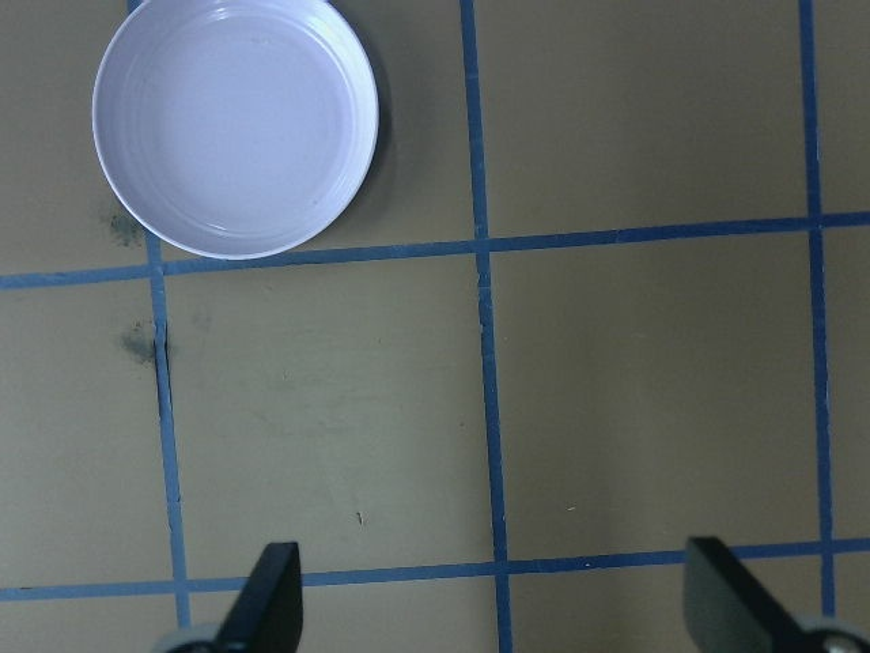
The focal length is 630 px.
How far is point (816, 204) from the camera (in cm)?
45.3
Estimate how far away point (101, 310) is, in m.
0.466
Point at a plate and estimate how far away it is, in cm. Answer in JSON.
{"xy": [237, 105], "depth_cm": 45.4}
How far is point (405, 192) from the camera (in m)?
0.458
